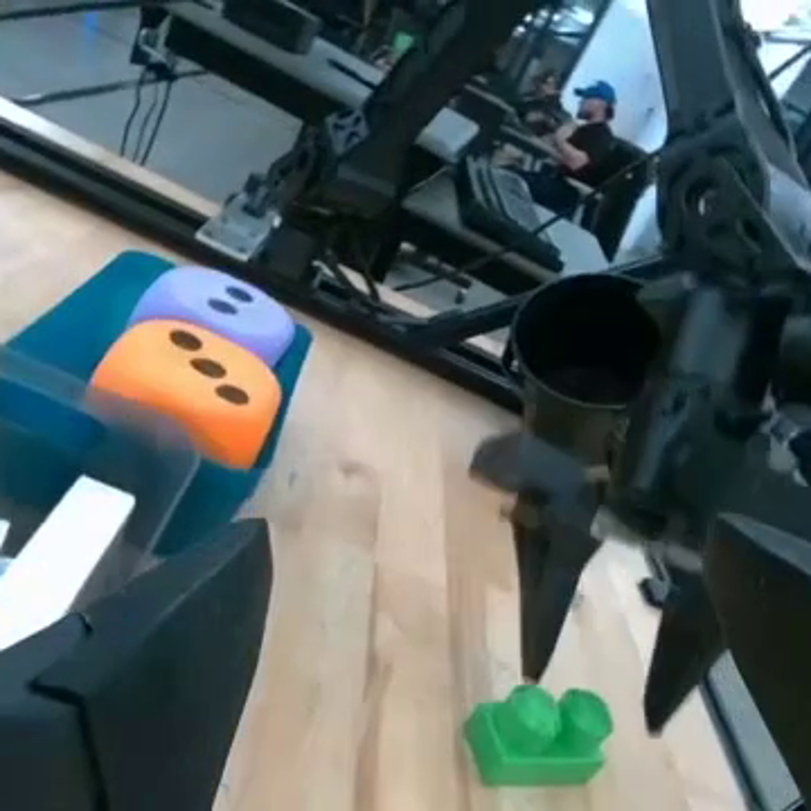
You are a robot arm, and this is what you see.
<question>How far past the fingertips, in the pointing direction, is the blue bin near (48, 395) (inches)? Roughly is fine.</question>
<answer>Roughly 7 in ahead of the tips.</answer>
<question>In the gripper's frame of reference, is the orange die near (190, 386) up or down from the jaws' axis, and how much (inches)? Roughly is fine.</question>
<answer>In the gripper's own frame, the vertical correction needed to align with the orange die near (190, 386) is 2 in down.</answer>
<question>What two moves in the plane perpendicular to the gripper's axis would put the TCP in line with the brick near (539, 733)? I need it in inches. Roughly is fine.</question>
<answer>The in-plane displacement from the gripper axis to the brick near (539, 733) amounts to 2 in right and 8 in down.</answer>
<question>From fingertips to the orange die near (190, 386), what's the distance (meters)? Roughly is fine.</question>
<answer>roughly 0.25 m</answer>
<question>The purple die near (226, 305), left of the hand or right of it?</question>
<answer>The answer is left.</answer>
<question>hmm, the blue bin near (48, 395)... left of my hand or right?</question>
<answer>Left, no doubt.</answer>
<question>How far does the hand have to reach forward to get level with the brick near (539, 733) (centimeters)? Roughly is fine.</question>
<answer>The brick near (539, 733) is 16 cm ahead.</answer>
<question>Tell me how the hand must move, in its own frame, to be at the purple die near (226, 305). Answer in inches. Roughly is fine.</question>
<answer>Move the gripper 5 in left, 1 in down and 12 in forward.</answer>
